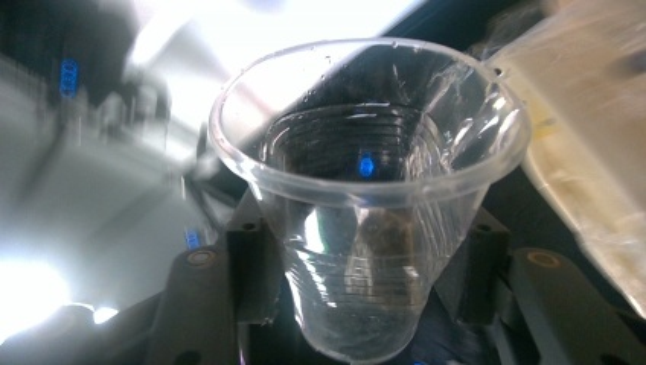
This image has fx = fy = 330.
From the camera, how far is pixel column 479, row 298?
0.082 meters
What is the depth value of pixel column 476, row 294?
0.082 meters
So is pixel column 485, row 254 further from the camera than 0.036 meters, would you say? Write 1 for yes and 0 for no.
1
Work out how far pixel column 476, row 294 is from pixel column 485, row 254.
0.011 meters
